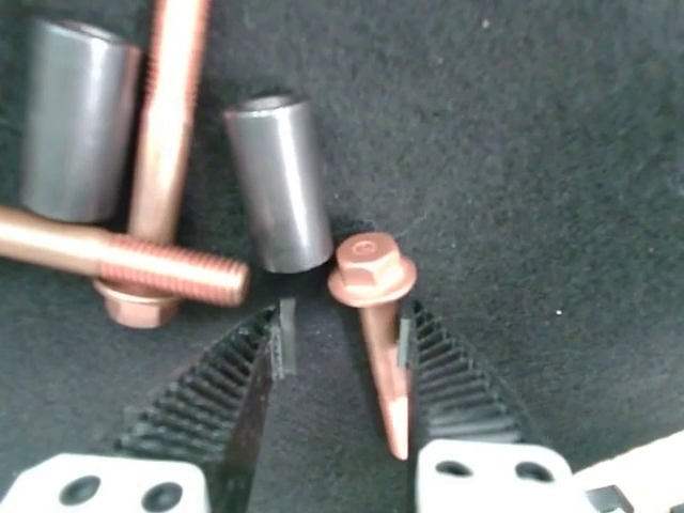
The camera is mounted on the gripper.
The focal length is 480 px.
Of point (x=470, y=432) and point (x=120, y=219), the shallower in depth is point (x=470, y=432).
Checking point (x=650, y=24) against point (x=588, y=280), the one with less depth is point (x=650, y=24).
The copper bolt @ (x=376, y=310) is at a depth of 4.5 in.
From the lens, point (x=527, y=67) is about 4.0 in away.
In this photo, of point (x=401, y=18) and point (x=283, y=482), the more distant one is point (x=283, y=482).
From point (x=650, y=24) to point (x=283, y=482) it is 5.9 in.
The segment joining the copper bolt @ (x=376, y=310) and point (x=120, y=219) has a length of 2.4 in.
